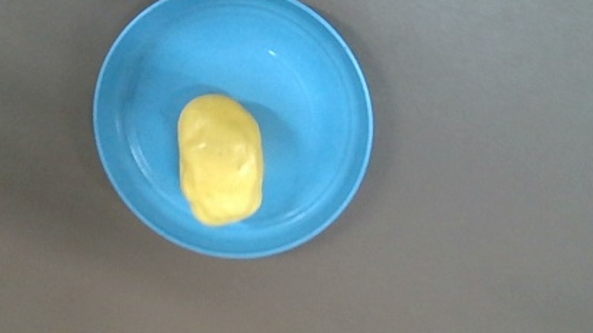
Operator: Find the true width of the potato. (in mm) Reply in plain English.
Robot: I'd put it at 58 millimeters.
Operator: What's the physical length of the potato? (in mm) Reply in plain English.
Robot: It's about 90 millimeters long.
Operator: What's the camera depth reading for the potato? (in mm) Reply in plain English.
Robot: About 368 millimeters.
